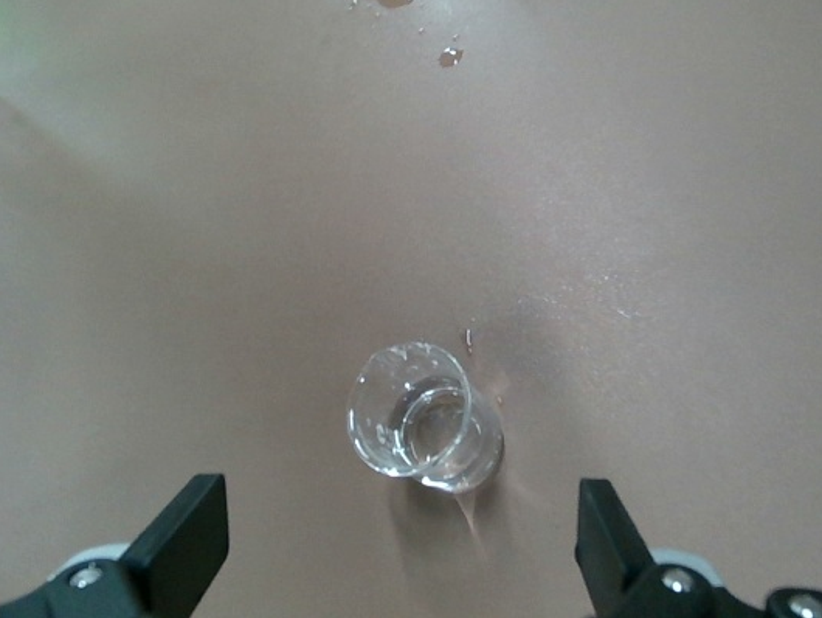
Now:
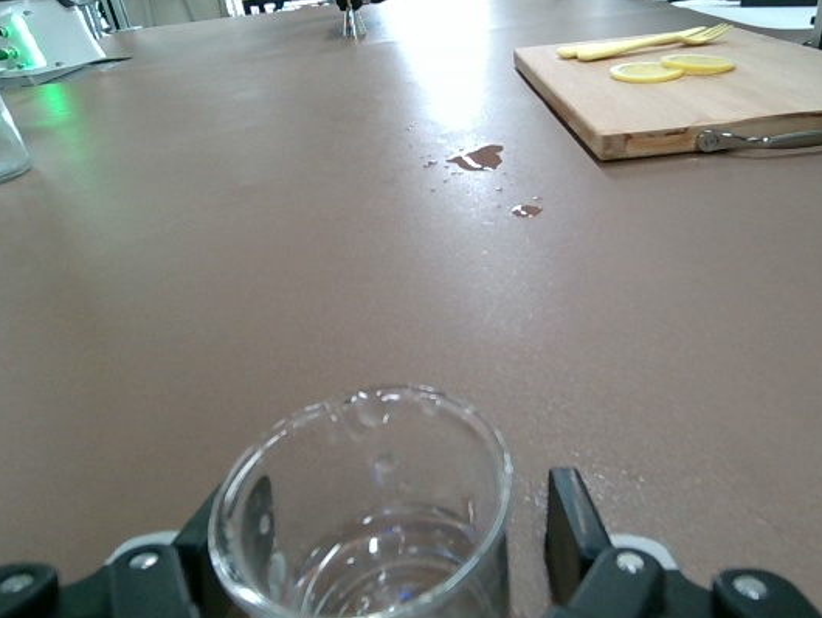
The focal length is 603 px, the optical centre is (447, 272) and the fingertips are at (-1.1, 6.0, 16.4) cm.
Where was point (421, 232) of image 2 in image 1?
[371, 106]
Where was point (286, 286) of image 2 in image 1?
[290, 193]
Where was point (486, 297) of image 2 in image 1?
[439, 171]
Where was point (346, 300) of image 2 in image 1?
[339, 198]
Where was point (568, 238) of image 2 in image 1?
[491, 85]
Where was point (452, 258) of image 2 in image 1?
[403, 133]
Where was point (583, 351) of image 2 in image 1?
[523, 217]
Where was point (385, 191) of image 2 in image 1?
[325, 57]
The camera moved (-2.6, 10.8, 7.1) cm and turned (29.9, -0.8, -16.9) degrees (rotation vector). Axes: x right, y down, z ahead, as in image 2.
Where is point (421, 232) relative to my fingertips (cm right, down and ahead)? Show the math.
Same point in image 1: (371, 106)
Lens distortion: small
Corrected for the turn = (371, 106) rotated by (-29.9, 0.8, 16.9) degrees = (385, 410)
Disparity in y = 410 - 232 = 178 px
Pixels from centre = 410 - 272 = 138 px
Depth = (focal length * move down - pixels from centre * move ahead) / disparity = (603 * 10.8 - 138 * 7.1) / 178 = (6512.4 - 979.8) / 178 = 5532.6 / 178 = 31.1 cm
Right of the camera = (x - centre x) * depth / focal length = (421 - 447) * 31.1 / 603 = -1.3 cm
Down from the camera = (y - centre y) * depth / focal length = (232 - 272) * 31.1 / 603 = -2.1 cm
From the fingertips = (right, down, depth) - fingertips = (-1.3, -2.1, 31.1) - (-1.1, 6.0, 16.4) = (-0.2, -8.1, 14.7) cm
Would closing now pinch that exact spot? no
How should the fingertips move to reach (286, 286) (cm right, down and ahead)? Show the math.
Same point in image 1: (290, 193)
Lens distortion: small
Corrected for the turn = (290, 193) rotated by (-29.9, 0.8, 16.9) degrees = (274, 470)
Disparity in y = 470 - 286 = 184 px
Pixels from centre = 470 - 272 = 198 px
Depth = (focal length * move down - pixels from centre * move ahead) / disparity = (603 * 10.8 - 198 * 7.1) / 184 = (6512.4 - 1405.8) / 184 = 5106.6 / 184 = 27.8 cm
Right of the camera = (x - centre x) * depth / focal length = (286 - 447) * 27.8 / 603 = -7.4 cm
Down from the camera = (y - centre y) * depth / focal length = (286 - 272) * 27.8 / 603 = 0.6 cm
From the fingertips = (right, down, depth) - fingertips = (-7.4, 0.6, 27.8) - (-1.1, 6.0, 16.4) = (-6.3, -5.4, 11.4) cm
Would closing now pinch that exact spot? no
